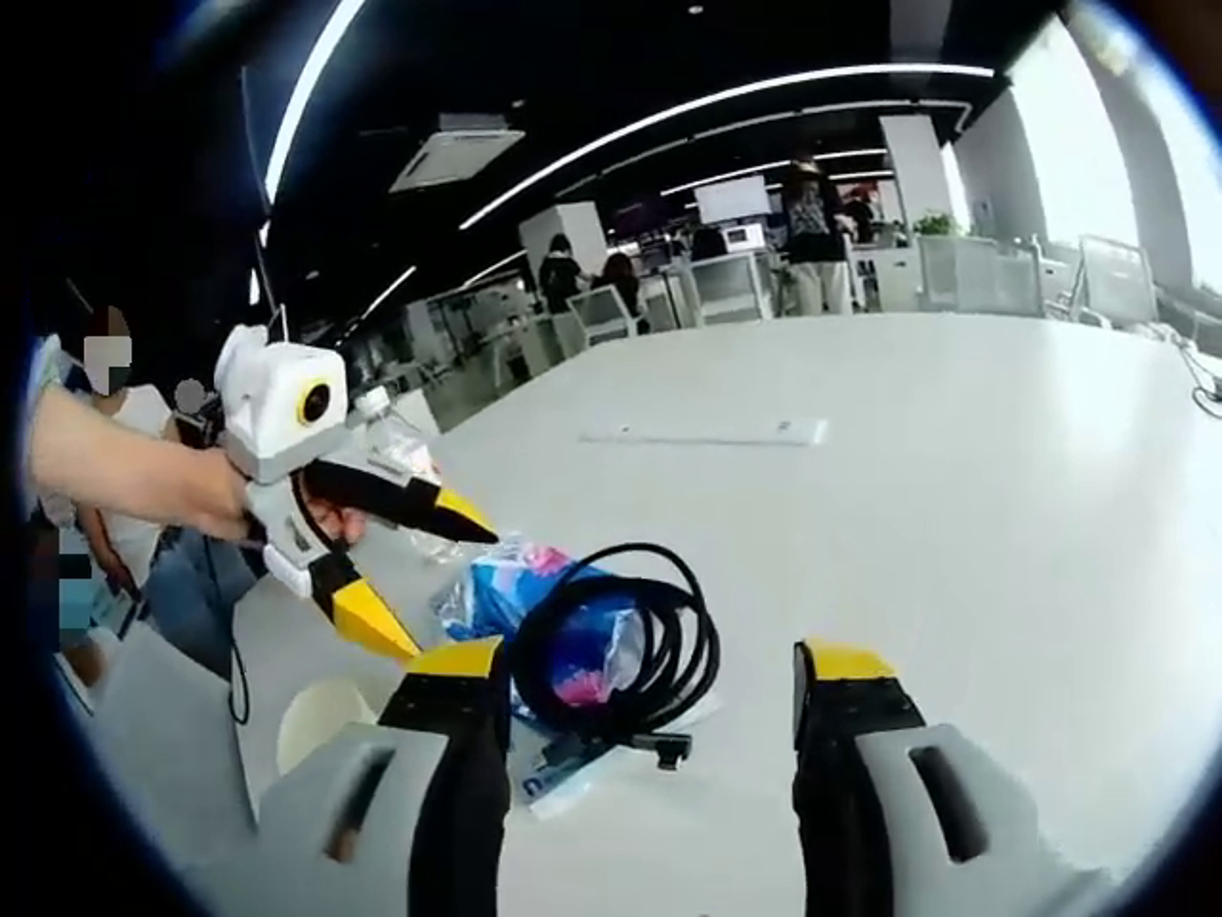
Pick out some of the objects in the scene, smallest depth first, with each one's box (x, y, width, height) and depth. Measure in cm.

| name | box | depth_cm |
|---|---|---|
| clear plastic bag | [432, 535, 211, 183] | 17.7 |
| coiled black cable | [508, 543, 212, 227] | 19.4 |
| green potted plant | [913, 212, 44, 23] | 207.0 |
| white mesh chair | [689, 252, 84, 73] | 239.6 |
| white monitor | [695, 176, 74, 48] | 264.7 |
| white monitor | [722, 224, 44, 30] | 288.8 |
| white mesh chair | [567, 287, 69, 59] | 294.4 |

